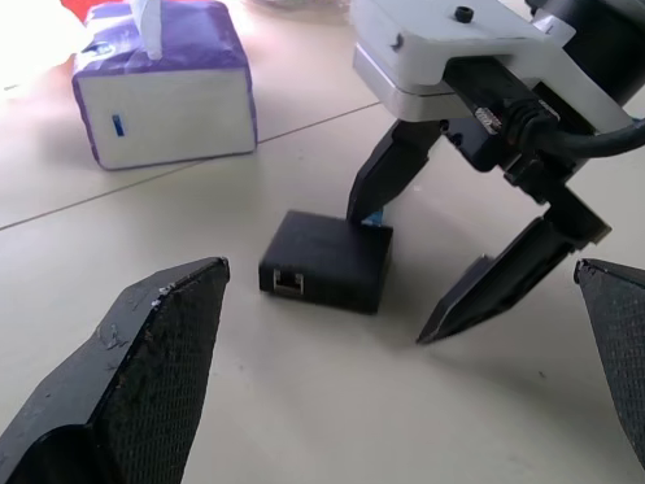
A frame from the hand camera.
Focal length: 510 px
Distance of the small black box at (326, 261) from the lens in m?
About 0.227 metres.
At what distance from the camera does point (297, 201) appear in m?
About 0.281 metres.
the depth at point (146, 437) in m?
About 0.068 metres.
Depth estimate for point (110, 440), please. Use m.
About 0.061 metres.
How far does the camera sit from point (158, 142) in m?
About 0.297 metres.
Point (438, 378): less than 0.3 metres from camera?
Yes.
Can you tell how much farther the camera is from point (0, 81) than from point (530, 479) in m?
About 0.167 metres.
